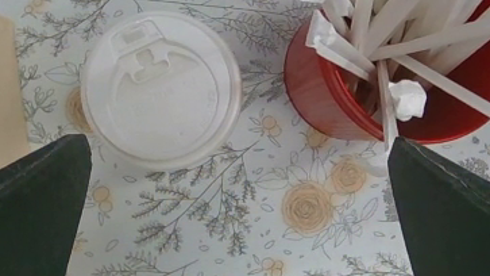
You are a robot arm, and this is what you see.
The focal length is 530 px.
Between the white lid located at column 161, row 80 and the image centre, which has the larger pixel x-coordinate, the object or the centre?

the centre

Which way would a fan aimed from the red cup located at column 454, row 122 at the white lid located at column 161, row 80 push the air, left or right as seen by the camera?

left

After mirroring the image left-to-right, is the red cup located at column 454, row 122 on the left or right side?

left

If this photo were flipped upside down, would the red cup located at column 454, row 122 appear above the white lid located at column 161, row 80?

yes

